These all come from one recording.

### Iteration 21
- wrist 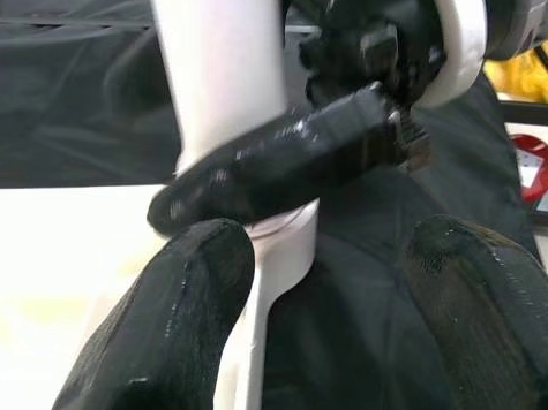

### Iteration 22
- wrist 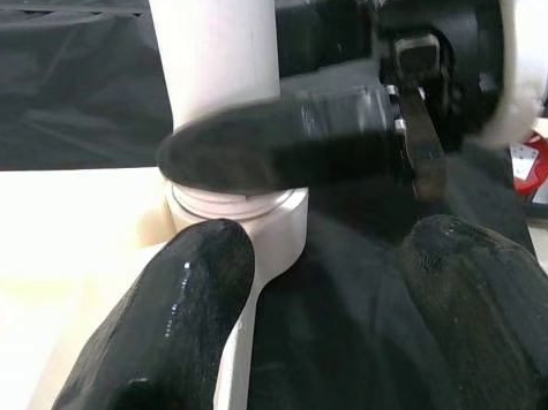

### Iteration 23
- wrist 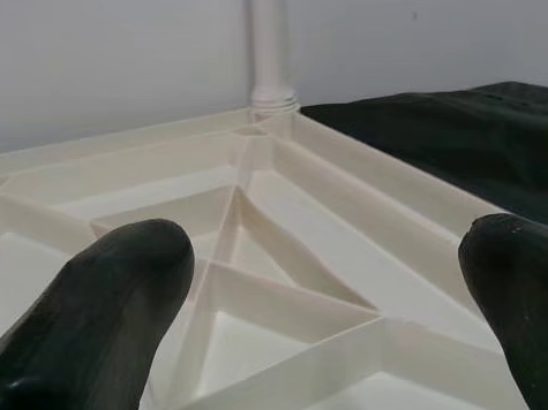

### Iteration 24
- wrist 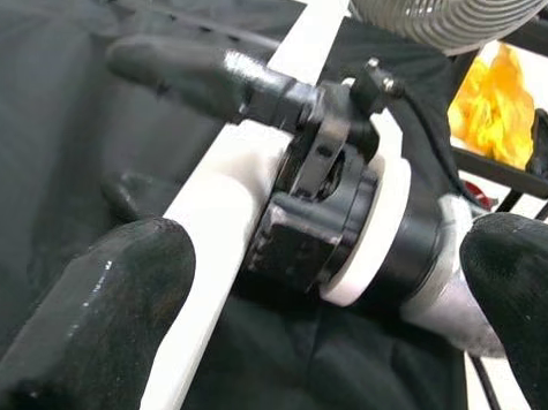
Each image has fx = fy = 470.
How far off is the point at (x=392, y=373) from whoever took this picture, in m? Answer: 0.180
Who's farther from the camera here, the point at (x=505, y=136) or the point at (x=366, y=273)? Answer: point at (x=505, y=136)
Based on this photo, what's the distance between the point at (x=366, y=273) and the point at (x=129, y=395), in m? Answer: 0.117
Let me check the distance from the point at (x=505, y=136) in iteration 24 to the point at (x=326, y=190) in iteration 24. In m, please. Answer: 0.874
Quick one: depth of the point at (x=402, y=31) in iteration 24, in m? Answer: 0.522
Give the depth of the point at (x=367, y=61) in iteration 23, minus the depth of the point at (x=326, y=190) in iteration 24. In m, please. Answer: 0.358
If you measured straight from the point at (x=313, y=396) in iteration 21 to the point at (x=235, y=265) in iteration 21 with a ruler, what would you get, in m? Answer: 0.083
